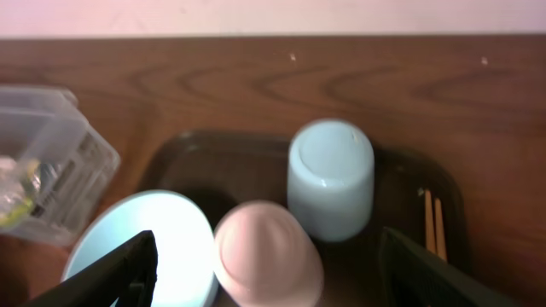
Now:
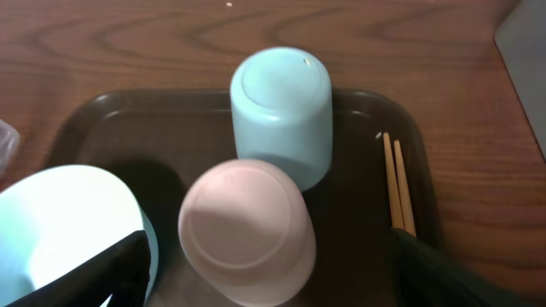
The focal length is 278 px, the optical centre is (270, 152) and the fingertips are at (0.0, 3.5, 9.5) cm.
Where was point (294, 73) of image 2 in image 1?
[343, 148]
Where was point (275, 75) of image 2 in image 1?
[327, 148]
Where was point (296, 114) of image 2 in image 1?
[341, 182]
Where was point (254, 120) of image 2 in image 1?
[306, 183]
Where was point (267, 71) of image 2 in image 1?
[321, 144]
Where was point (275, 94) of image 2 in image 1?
[326, 164]
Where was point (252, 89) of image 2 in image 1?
[307, 157]
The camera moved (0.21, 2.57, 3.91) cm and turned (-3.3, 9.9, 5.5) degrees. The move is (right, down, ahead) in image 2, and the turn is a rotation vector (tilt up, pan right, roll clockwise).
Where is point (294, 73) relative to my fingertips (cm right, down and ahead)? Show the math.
Same point in image 1: (343, 148)
Lens distortion: small
Without the rotation = (343, 148) rotated by (3.3, -9.9, -5.5) degrees = (292, 128)
Shift in y = 128 − 73 = 55 px
Pixels from centre = 128 − 152 = -24 px
Depth = (focal length × move down − pixels from centre × move ahead) ÷ shift = (278 × 2.57 − (-24) × 3.91) ÷ 55 = (714.46 − (-93.84)) ÷ 55 = 808.3 ÷ 55 = 14.7 cm
Right of the camera = (x − centre x) × depth ÷ focal length = (294 − 270) × 14.7 ÷ 278 = 1.3 cm
Down from the camera = (y − centre y) × depth ÷ focal length = (73 − 152) × 14.7 ÷ 278 = -4.2 cm
Offset = (right, down, depth) − fingertips = (1.3, -4.2, 14.7) − (0.0, 3.5, 9.5) = (1.3, -7.7, 5.2) cm
Would closing now pinch that exact spot? no
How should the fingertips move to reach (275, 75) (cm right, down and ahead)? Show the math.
Same point in image 1: (327, 148)
Lens distortion: small
Without the rotation = (327, 148) rotated by (3.3, -9.9, -5.5) degrees = (277, 129)
Shift in y = 129 − 75 = 54 px
Pixels from centre = 129 − 152 = -23 px
Depth = (focal length × move down − pixels from centre × move ahead) ÷ shift = (278 × 2.57 − (-23) × 3.91) ÷ 54 = (714.46 − (-89.93)) ÷ 54 = 804.39 ÷ 54 = 14.9 cm
Right of the camera = (x − centre x) × depth ÷ focal length = (275 − 270) × 14.9 ÷ 278 = 0.3 cm
Down from the camera = (y − centre y) × depth ÷ focal length = (75 − 152) × 14.9 ÷ 278 = -4.1 cm
Offset = (right, down, depth) − fingertips = (0.3, -4.1, 14.9) − (0.0, 3.5, 9.5) = (0.3, -7.6, 5.4) cm
Would closing now pinch that exact spot? no
